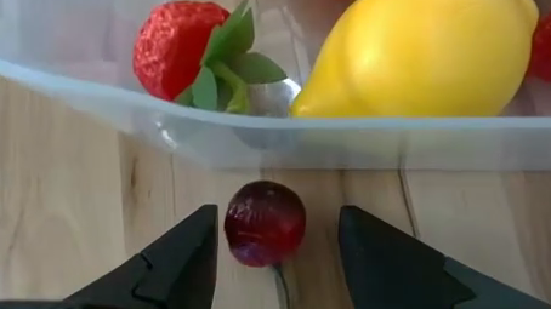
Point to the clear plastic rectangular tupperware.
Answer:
[43, 70]

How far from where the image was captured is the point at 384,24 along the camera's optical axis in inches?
3.46

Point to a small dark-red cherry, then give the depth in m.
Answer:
[266, 223], 0.097 m

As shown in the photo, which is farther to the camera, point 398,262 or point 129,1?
point 129,1

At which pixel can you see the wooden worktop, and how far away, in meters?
(18, 202), 0.116 meters

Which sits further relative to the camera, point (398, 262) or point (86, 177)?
point (86, 177)

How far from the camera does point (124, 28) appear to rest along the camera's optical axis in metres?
0.130

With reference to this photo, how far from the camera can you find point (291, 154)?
104 mm

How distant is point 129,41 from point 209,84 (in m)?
0.048

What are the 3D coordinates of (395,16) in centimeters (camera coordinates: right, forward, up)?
(2.6, 8.8, 3.0)

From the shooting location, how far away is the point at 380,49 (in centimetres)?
8.7

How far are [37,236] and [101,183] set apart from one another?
2.5 cm

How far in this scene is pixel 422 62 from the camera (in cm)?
8.5

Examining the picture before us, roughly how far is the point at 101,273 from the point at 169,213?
0.086 feet

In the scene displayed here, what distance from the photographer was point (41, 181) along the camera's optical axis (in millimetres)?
118

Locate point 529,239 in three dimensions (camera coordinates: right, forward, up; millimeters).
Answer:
(72, 115, -24)

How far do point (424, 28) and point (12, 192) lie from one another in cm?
12.4

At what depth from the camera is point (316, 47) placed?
0.418ft

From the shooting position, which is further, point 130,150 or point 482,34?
point 130,150

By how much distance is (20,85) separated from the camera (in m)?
0.125
